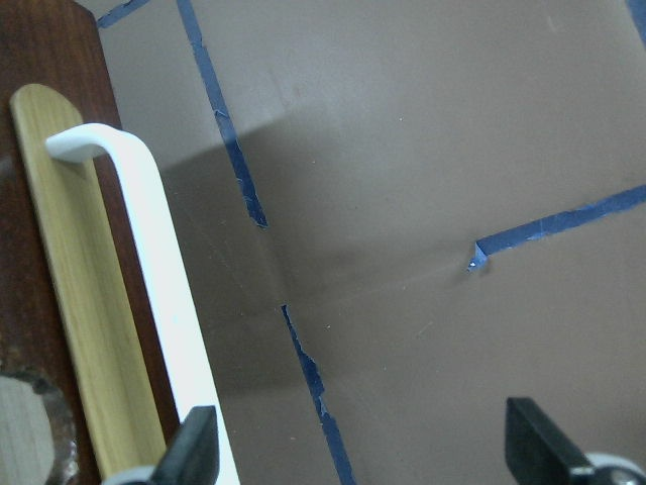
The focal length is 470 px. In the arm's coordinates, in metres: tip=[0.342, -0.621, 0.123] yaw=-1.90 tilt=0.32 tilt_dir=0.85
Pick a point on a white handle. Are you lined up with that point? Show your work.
White handle: at (84, 141)
Going straight down, the gripper lands at: (408, 345)
Error right in the image ≈ -0.083 m
Error up in the image ≈ 0.093 m
Image right, in the arm's axes = (cos(yaw), sin(yaw)) = (cos(-1.90), sin(-1.90)) = (-0.323, -0.946)
Image up, in the arm's axes = (-sin(yaw), cos(yaw)) = (0.946, -0.323)
Move = error right · image right + error up · image up = -0.083 · (-0.323, -0.946) + 0.093 · (0.946, -0.323) = (0.115, 0.048) m
New position = tip + move = (0.342, -0.621) + (0.115, 0.048) = (0.457, -0.573) m
Length of the move = √(0.115² + 0.048²) = 0.125 m
Lined up (within 0.02 m)? 0.125 ≥ 0.02, so no
